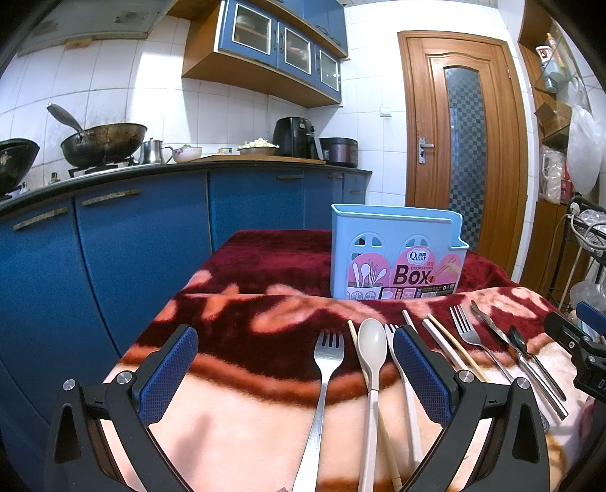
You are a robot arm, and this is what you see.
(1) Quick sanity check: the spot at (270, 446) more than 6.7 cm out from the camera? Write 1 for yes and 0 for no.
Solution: 1
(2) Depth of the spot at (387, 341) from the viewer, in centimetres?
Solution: 18.5 cm
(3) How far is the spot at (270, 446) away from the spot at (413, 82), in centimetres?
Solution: 183.6 cm
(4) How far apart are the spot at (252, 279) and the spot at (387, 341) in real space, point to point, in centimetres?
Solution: 21.9 cm
